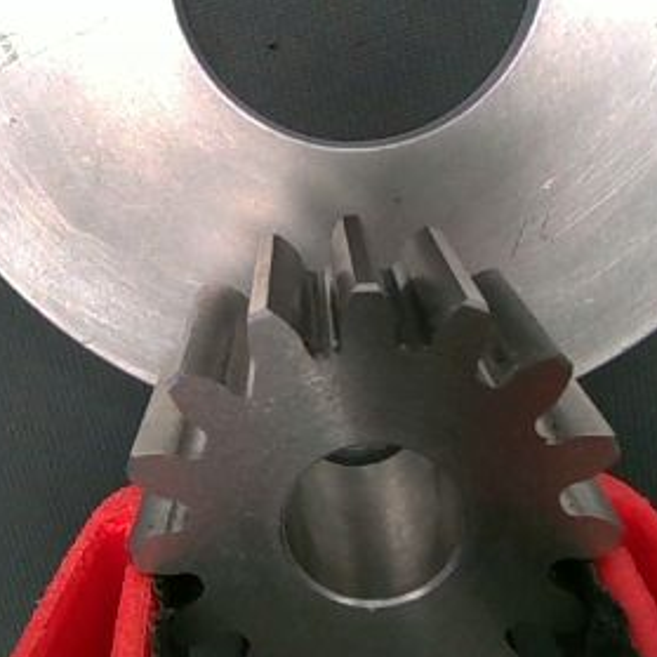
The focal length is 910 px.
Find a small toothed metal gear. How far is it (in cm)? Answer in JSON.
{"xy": [281, 472], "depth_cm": 7.4}
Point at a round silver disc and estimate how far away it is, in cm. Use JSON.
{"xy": [653, 109], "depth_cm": 13.0}
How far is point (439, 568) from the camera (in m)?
0.077
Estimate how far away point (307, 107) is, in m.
0.137
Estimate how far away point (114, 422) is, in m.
0.151
